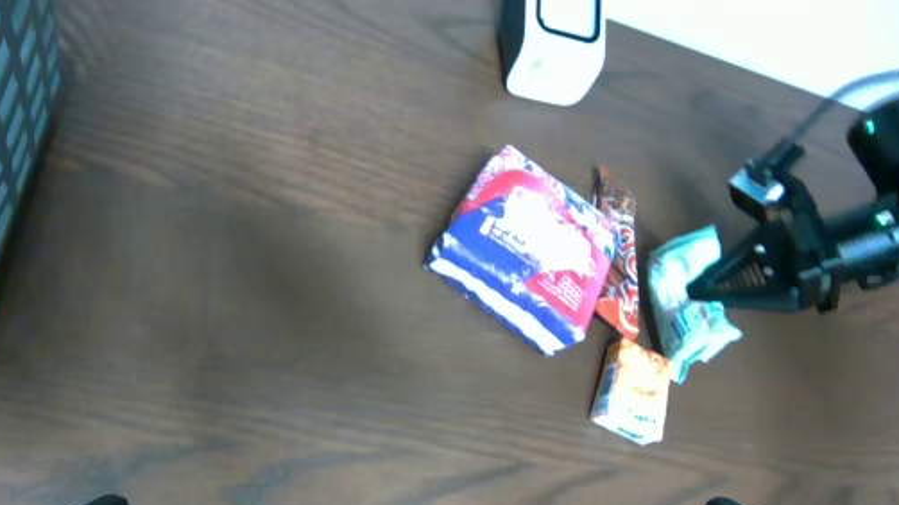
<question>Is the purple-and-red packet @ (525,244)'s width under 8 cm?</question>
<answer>no</answer>
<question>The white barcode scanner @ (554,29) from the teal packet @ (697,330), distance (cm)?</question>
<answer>30 cm</answer>
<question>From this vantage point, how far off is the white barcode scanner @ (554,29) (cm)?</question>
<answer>52 cm</answer>
